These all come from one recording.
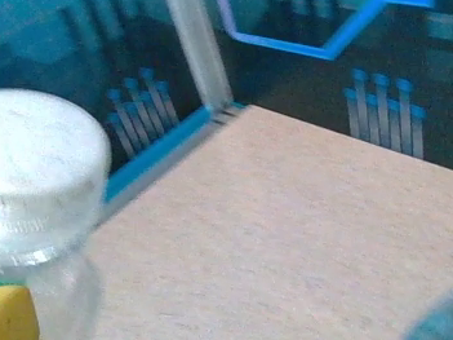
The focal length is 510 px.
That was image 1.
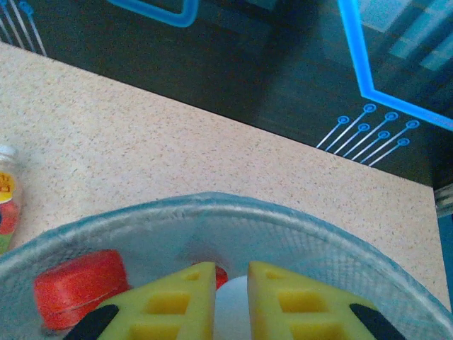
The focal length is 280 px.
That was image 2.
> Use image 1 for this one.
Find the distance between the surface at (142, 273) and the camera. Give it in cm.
72 cm
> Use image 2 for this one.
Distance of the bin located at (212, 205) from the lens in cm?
12 cm
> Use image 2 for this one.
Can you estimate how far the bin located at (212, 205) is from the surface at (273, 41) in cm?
31 cm
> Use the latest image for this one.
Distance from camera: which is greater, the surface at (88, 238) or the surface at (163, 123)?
the surface at (163, 123)
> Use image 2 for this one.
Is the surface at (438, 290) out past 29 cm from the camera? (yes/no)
yes
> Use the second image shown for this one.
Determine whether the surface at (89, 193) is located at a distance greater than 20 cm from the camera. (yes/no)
yes
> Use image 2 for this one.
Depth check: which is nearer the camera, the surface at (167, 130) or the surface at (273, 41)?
the surface at (273, 41)
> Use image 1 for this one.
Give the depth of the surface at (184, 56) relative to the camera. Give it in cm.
95 cm
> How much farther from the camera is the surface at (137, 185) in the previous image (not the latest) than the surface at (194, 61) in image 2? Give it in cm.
51 cm
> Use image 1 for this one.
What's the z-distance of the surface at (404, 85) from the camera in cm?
68 cm
